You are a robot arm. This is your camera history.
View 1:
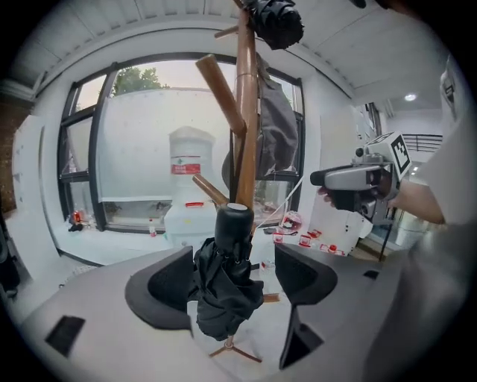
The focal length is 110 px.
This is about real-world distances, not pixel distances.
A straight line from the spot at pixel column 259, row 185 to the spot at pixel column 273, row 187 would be 20.7 cm long.
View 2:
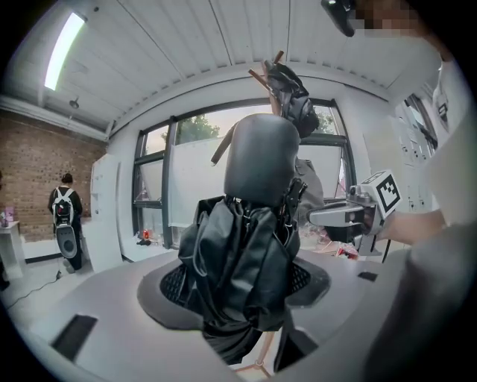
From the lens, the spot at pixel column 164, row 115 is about 153.7 cm away.
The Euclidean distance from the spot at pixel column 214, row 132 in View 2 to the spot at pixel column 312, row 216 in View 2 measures 167.6 cm.
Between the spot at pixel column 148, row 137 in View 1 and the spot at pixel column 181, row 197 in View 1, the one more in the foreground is the spot at pixel column 181, row 197 in View 1.
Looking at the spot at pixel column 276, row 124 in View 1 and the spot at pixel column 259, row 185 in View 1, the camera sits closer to the spot at pixel column 276, row 124 in View 1.
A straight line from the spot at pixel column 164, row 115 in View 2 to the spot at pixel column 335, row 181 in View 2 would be 284.7 cm long.
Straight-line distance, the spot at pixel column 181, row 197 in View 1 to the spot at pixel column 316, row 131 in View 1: 160.6 cm.
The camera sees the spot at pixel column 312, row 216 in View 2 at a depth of 18.8 cm.
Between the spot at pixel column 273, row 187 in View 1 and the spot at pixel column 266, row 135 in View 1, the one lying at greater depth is the spot at pixel column 273, row 187 in View 1.
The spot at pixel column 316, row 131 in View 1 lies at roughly 113.3 cm from the camera.
